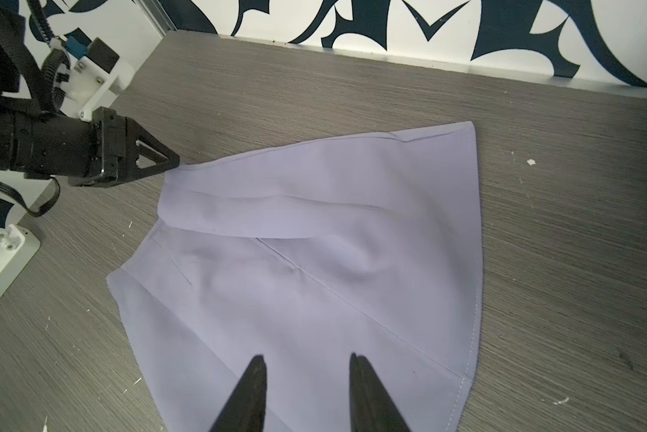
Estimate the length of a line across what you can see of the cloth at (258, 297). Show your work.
True size ≈ 44.4 cm
Opposite edges: (118, 304), (481, 287)
Apparent size = √((481 - 118)² + (304 - 287)²) = 363 px
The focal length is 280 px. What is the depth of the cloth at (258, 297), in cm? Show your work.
Distance from the camera = focal length × true size / apparent size = 280 × 44.4 / 363 = 34.2 cm
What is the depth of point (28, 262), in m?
0.467
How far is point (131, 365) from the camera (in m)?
0.340
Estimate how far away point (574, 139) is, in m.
0.303
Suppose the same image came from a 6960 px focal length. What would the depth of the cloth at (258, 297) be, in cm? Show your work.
Distance from the camera = focal length × true size / apparent size = 6960 × 44.4 / 363 = 851.3 cm
